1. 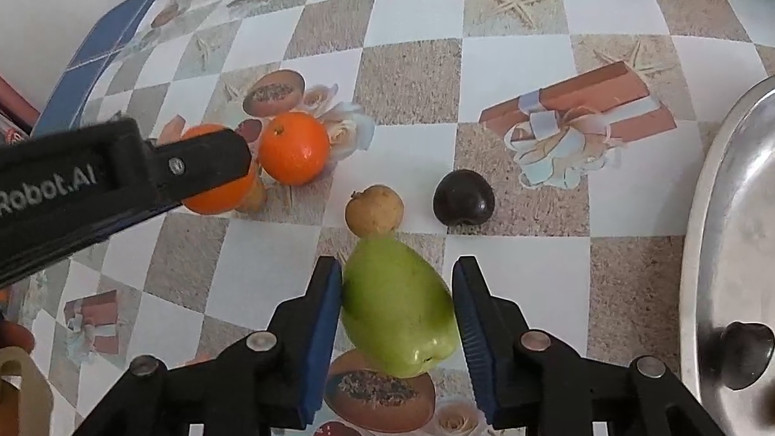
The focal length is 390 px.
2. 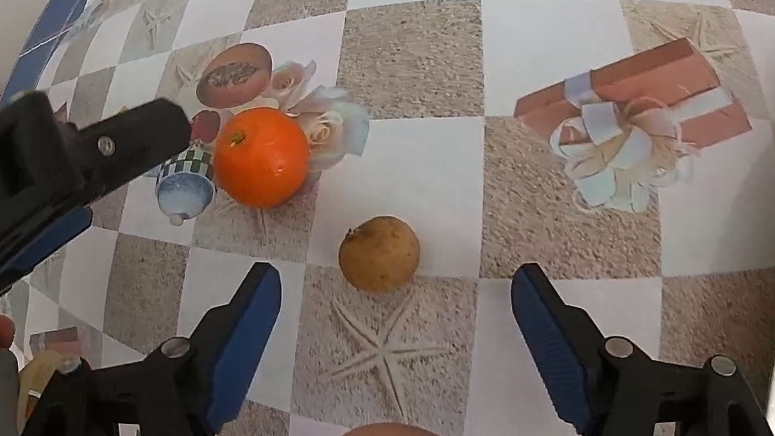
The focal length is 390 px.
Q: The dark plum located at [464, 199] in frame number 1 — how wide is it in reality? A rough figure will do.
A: Looks like 1 inch.
